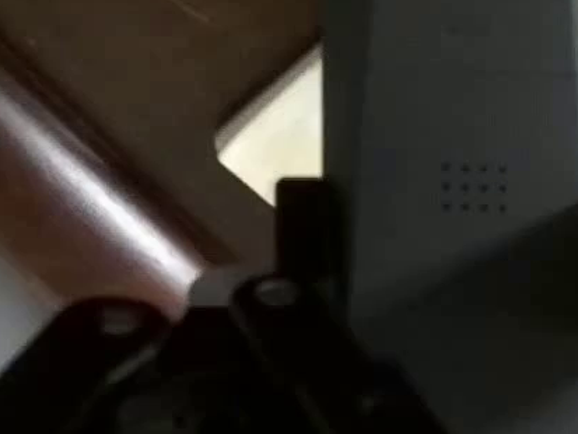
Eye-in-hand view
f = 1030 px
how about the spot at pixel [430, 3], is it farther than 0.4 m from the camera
no
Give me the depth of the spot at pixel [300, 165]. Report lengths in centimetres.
29.1 cm
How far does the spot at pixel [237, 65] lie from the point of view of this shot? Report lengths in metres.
0.278 m
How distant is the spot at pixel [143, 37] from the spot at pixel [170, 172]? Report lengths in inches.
1.7 in
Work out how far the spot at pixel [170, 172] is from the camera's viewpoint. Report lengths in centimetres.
29.6 cm
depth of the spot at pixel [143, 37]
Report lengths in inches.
10.8 in
